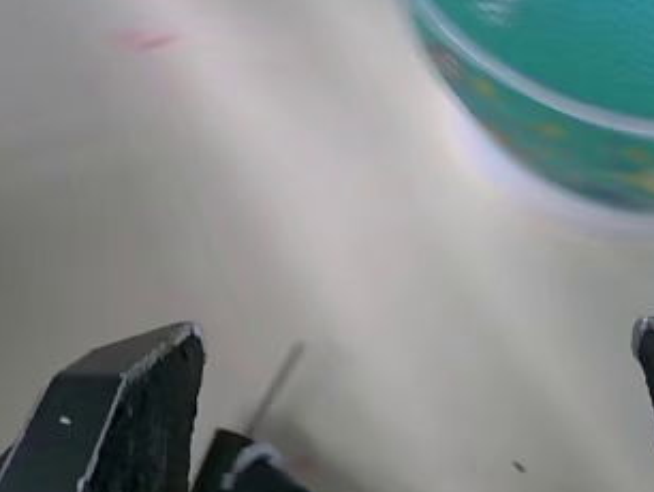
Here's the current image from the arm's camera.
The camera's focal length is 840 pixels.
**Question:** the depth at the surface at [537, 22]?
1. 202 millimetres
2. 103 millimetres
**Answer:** 1.

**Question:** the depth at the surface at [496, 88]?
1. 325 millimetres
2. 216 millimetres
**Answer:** 2.

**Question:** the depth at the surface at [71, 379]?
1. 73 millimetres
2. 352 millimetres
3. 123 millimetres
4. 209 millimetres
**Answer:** 1.

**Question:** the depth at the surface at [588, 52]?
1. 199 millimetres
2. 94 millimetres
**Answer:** 1.

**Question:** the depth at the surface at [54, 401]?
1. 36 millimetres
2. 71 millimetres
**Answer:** 2.

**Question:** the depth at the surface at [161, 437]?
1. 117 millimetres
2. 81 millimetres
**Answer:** 2.

